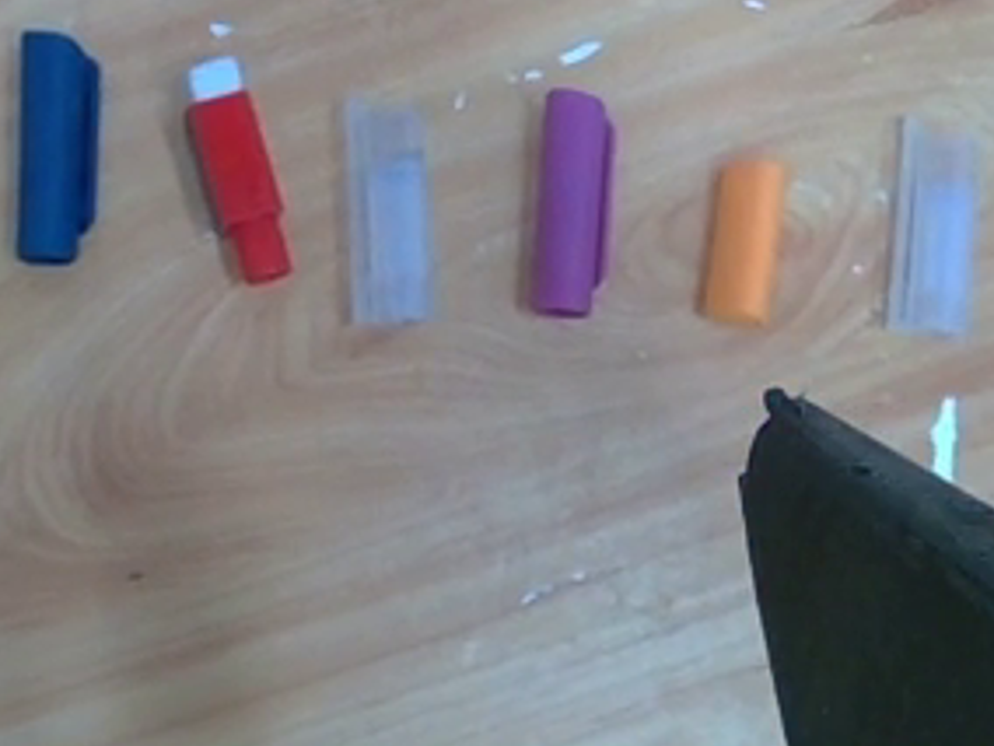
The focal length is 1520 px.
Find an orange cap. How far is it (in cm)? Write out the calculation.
Pixel: (754, 183)
Edges: (734, 324), (755, 157)
Apparent span = sqrt((755 - 734)^2 + (324 - 157)^2) = 168 px
Actual span: about 3.2 cm
Distance from the camera = focal length * actual span / apparent span = 1520 * 3.2 / 168 = 29.0 cm
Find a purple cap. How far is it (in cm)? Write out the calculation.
Pixel: (575, 131)
Edges: (566, 317), (580, 93)
Apparent span = sqrt((580 - 566)^2 + (317 - 93)^2) = 224 px
Actual span: about 4.2 cm
Distance from the camera = focal length * actual span / apparent span = 1520 * 4.2 / 224 = 28.5 cm
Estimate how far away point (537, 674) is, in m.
0.271
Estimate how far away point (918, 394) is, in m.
0.291
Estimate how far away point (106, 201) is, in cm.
27.9
